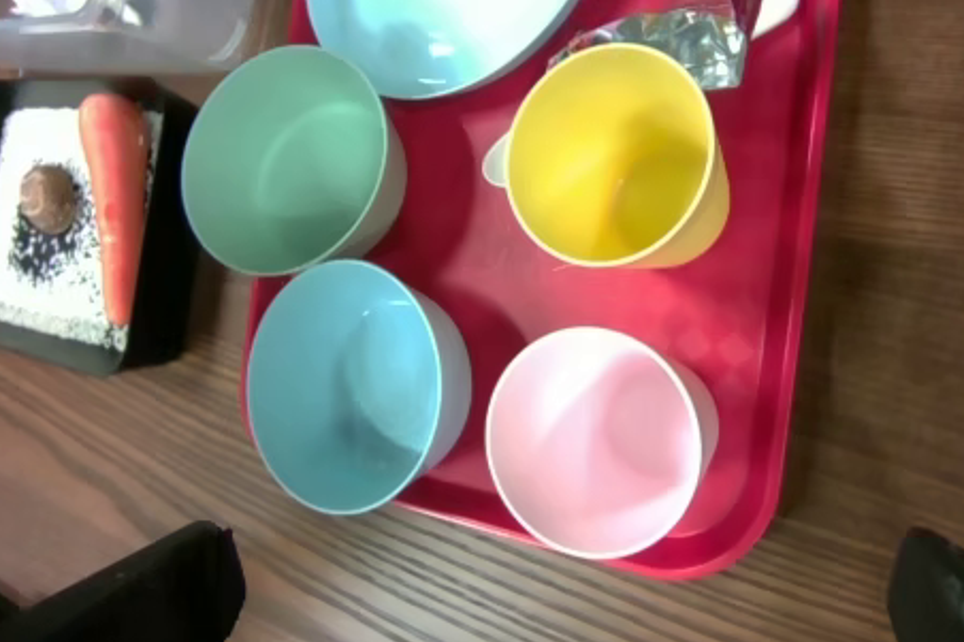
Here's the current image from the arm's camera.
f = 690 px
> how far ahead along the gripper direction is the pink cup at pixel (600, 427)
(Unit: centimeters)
18.1 centimeters
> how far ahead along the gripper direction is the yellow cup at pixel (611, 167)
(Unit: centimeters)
22.1 centimeters
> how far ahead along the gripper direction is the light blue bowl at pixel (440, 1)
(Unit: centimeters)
33.3 centimeters
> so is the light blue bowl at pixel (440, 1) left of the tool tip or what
Yep
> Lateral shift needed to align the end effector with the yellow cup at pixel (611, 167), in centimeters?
Right 2.1 centimeters
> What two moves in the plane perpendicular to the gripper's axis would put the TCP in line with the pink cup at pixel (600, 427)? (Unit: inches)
Right 0.7 inches, down 4.0 inches
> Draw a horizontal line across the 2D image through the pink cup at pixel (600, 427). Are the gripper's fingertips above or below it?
Below
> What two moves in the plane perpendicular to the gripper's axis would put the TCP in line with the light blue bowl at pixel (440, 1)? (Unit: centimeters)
Left 6.6 centimeters, up 6.6 centimeters
